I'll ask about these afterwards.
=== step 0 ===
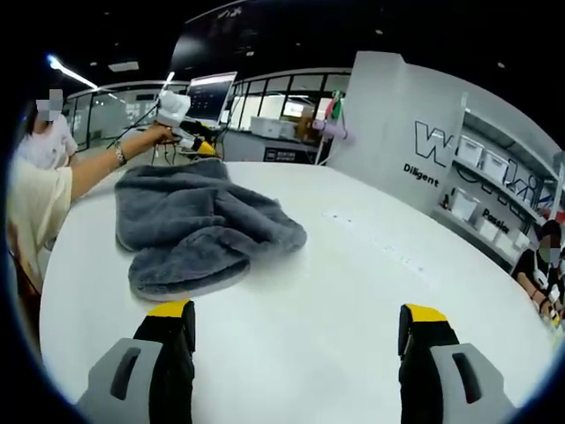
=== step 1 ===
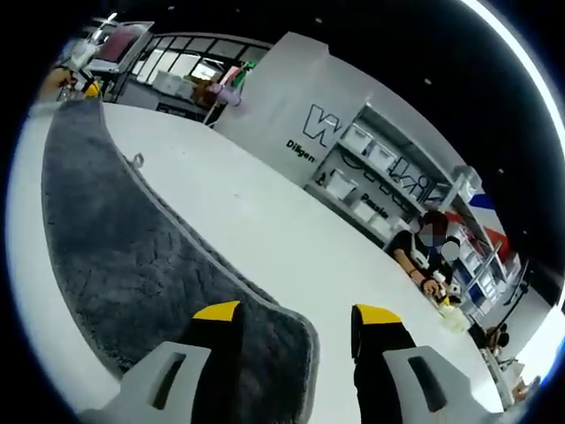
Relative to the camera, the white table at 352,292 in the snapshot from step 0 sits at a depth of 22.5cm.
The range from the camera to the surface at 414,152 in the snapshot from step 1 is 189.8cm.
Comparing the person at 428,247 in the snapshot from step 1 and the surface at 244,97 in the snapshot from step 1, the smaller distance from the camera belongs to the person at 428,247 in the snapshot from step 1.
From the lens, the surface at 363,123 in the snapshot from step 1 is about 219.6cm away.
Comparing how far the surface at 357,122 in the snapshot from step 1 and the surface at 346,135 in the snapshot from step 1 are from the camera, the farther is the surface at 357,122 in the snapshot from step 1.
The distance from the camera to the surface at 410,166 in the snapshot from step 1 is 225.4cm.
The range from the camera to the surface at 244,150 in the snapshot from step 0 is 239.0cm.
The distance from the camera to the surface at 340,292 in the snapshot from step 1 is 29.7cm.
